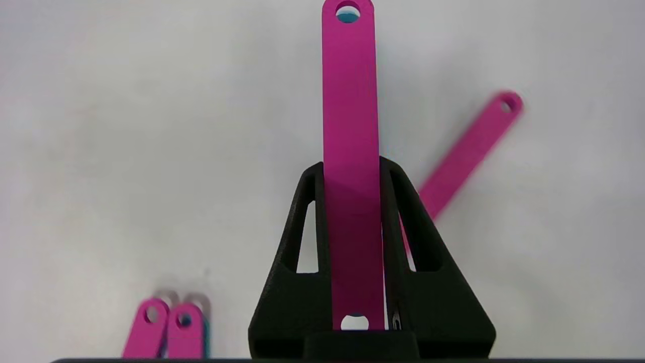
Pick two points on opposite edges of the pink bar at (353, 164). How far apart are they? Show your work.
Actual span ≈ 2.0 cm
Edges: (323, 166), (379, 163)
Span in the image = √((379 − 323)² + (166 − 163)²) = 56 px
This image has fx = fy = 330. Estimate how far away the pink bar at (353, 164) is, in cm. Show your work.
Depth = focal length × actual span / span in the image = 330 × 2.0 / 56 = 11.8 cm
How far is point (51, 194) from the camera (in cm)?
21.7
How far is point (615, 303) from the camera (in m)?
0.17
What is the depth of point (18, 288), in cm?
21.1
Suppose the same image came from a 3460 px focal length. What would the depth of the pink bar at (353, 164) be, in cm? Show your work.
Depth = focal length × actual span / span in the image = 3460 × 2.0 / 56 = 123.6 cm
